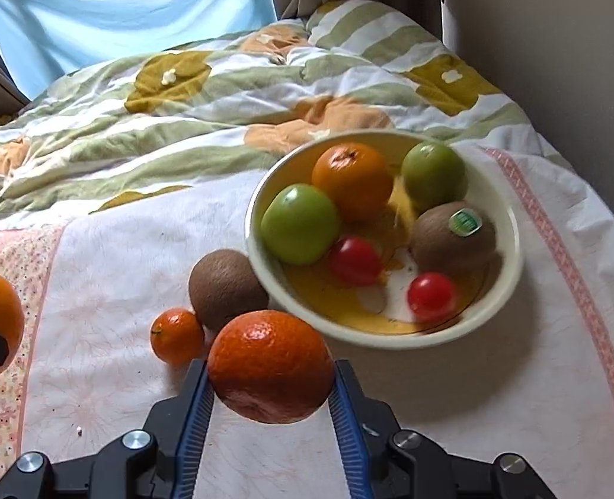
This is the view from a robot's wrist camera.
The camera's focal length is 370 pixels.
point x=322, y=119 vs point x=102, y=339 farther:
Point x=322, y=119.
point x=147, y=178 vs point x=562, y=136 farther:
Point x=562, y=136.
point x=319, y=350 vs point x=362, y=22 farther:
Point x=362, y=22.
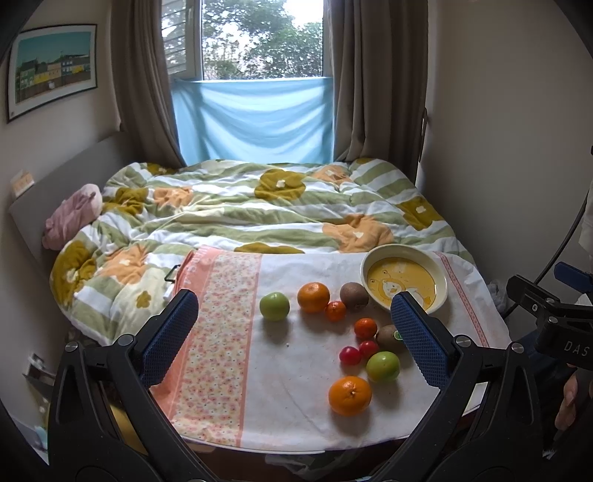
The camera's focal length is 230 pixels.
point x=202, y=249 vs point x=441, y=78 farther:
Point x=441, y=78.
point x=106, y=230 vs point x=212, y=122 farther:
Point x=212, y=122.
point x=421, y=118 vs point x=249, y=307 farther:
Point x=421, y=118.
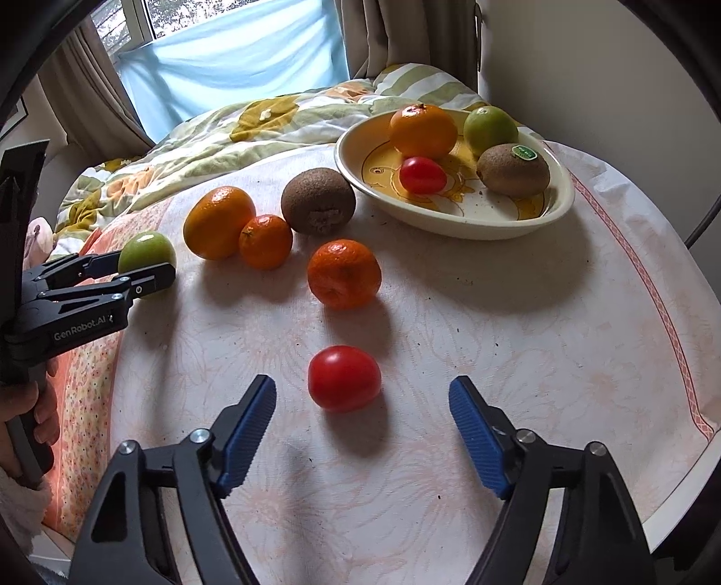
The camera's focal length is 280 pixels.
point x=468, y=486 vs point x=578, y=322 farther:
Point x=578, y=322.
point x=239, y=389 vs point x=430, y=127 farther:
Point x=430, y=127.
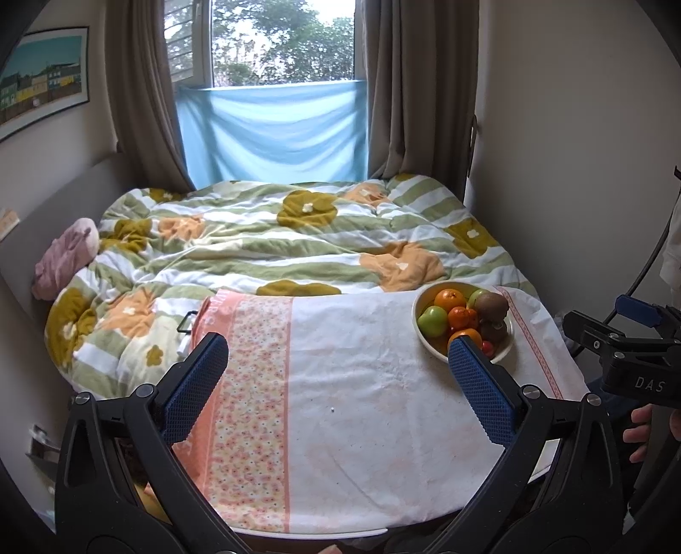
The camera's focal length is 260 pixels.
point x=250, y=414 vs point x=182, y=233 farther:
Point x=182, y=233.
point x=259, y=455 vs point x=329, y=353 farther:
Point x=329, y=353.
